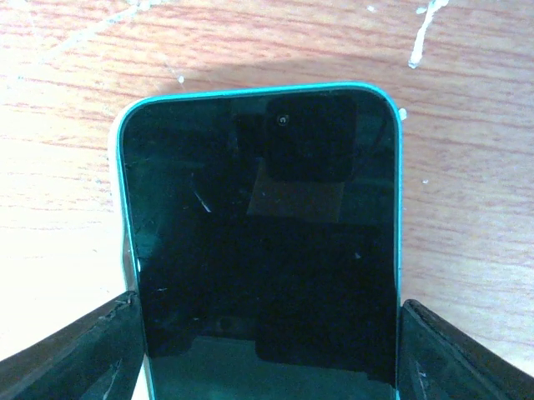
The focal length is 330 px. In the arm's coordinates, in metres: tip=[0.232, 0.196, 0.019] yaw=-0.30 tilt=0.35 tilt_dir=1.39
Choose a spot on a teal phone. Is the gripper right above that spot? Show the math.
Teal phone: pixel (262, 192)
Where the gripper would land: (272, 305)
Error right in the picture ~ -0.002 m
Error up in the picture ~ 0.035 m
Picture right, in the arm's axes = (cos(yaw), sin(yaw)) = (cos(-0.30), sin(-0.30)) = (0.955, -0.296)
Picture up, in the arm's axes = (-sin(yaw), cos(yaw)) = (0.296, 0.955)
Move = error right * picture right + error up * picture up = -0.002 * (0.955, -0.296) + 0.035 * (0.296, 0.955) = (0.008, 0.034) m
Goal = tip + move = (0.232, 0.196) + (0.008, 0.034) = (0.240, 0.230) m
Length of the move = sqrt(0.008**2 + 0.034**2) = 0.035 m
Lined up (within 0.02 m)? 0.035 >= 0.02, so no
